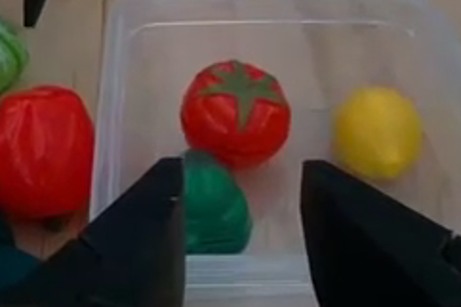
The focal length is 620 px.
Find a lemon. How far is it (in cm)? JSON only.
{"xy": [380, 130], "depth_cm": 29.2}
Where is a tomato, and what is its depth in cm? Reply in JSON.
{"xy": [235, 109], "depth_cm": 28.6}
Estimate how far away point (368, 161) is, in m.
0.293
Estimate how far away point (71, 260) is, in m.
0.069
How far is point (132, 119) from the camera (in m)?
0.352
